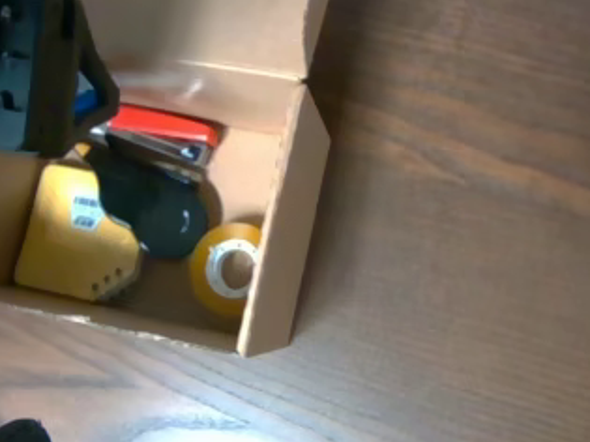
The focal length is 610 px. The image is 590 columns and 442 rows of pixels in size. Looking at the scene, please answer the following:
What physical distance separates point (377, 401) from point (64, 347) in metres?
0.205

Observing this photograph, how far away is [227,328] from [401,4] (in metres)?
0.235

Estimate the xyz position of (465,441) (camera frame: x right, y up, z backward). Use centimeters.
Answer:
(10.0, -12.9, -34.5)

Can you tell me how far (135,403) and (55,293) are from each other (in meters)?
0.086

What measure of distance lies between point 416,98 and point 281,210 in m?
0.141

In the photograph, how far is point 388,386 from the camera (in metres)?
0.359

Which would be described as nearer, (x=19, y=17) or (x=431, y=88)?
(x=19, y=17)

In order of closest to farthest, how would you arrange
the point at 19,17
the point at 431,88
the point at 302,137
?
the point at 19,17, the point at 302,137, the point at 431,88

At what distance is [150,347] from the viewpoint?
39.1cm

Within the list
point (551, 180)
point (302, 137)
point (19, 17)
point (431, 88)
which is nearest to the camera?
point (19, 17)

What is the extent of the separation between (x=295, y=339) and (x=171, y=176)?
0.127m

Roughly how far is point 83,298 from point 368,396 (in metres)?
0.186

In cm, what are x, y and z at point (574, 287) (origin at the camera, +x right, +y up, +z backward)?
(16.5, -3.9, -34.7)

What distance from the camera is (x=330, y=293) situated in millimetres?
374

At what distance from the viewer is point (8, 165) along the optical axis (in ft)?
1.272

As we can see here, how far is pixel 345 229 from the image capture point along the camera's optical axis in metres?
0.378

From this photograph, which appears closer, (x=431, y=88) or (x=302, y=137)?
(x=302, y=137)

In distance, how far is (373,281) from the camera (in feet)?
1.215

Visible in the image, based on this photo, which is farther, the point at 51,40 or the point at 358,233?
the point at 358,233

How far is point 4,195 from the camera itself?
1.275 feet

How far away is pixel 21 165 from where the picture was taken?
1.306 ft

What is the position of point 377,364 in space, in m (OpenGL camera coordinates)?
(0.050, -0.087, -0.362)

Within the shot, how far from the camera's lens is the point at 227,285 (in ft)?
1.218
